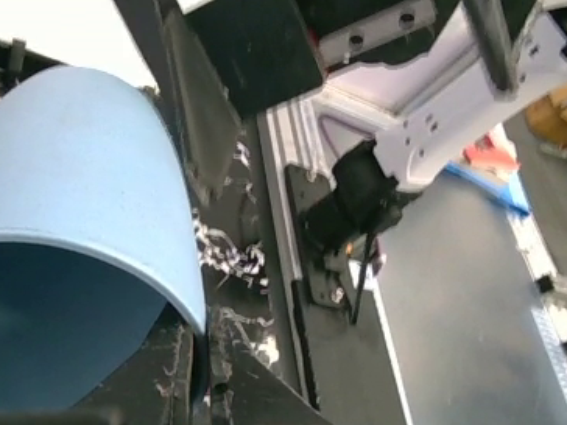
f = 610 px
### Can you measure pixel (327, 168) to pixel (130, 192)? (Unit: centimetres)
about 71.7 cm

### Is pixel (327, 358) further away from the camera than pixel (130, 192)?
yes

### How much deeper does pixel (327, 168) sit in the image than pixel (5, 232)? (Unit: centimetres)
about 73.4 cm

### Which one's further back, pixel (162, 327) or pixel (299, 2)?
pixel (299, 2)

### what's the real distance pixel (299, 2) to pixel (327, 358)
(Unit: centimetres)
about 47.6 cm

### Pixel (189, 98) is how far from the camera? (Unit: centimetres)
about 20.0 cm

